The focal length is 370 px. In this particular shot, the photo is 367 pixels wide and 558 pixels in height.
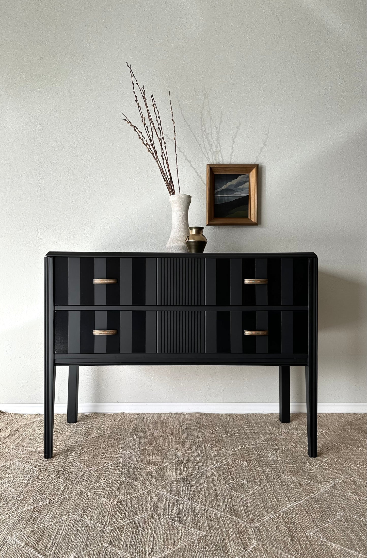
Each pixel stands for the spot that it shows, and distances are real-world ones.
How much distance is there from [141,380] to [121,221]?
886 mm

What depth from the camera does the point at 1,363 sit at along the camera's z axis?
2033 millimetres

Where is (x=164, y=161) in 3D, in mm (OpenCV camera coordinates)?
(-104, -639, 2008)

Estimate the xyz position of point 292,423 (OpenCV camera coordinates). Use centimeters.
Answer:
(56, 74, 188)

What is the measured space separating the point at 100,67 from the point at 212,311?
1.48m

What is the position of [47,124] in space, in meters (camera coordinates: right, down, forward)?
(-0.74, -0.84, 2.01)

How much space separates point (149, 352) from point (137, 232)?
28.9 inches

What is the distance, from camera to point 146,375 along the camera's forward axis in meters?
2.04

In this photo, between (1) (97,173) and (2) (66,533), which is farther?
(1) (97,173)

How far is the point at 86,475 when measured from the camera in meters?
1.38

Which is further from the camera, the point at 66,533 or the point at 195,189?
the point at 195,189

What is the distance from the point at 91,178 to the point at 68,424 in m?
1.30

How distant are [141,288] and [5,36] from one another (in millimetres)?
1630

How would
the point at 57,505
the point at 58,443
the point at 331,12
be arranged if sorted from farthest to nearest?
the point at 331,12 > the point at 58,443 > the point at 57,505

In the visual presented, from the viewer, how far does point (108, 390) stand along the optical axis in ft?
6.67

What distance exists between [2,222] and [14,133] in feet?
1.60

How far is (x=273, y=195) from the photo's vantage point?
2023 millimetres

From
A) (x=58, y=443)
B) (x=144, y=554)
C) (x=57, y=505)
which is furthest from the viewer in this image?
(x=58, y=443)

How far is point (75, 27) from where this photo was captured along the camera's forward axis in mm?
2000

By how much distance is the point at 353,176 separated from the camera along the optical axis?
2.03 m

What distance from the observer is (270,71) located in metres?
2.00

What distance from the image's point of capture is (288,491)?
4.18 ft

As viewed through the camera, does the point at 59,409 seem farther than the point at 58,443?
Yes
